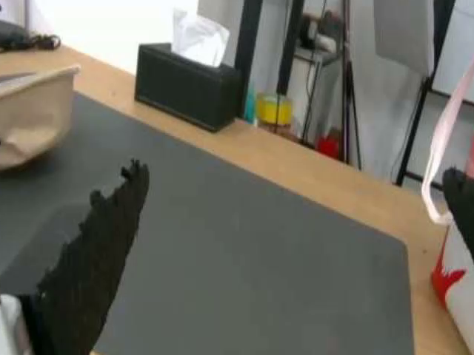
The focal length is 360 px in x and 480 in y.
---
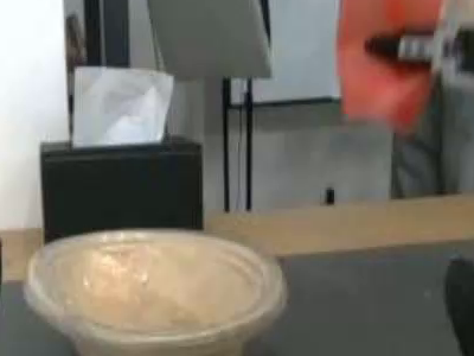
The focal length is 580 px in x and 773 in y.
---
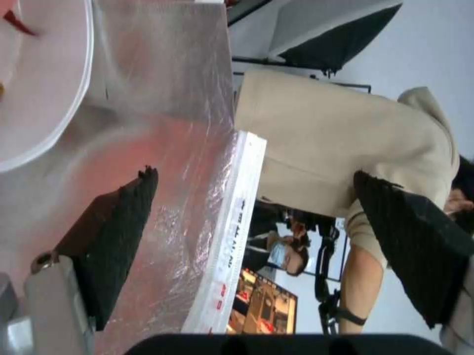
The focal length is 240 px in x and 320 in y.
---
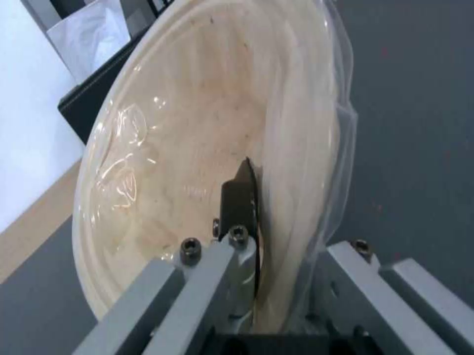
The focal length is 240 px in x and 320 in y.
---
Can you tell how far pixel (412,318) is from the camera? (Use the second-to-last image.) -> Around 2403 millimeters
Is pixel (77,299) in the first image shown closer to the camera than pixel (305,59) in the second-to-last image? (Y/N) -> Y
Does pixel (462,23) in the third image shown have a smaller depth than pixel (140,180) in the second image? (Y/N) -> N
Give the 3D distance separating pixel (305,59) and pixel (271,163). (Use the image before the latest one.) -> Around 1009 millimeters
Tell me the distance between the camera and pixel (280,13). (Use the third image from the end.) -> Around 3053 millimeters
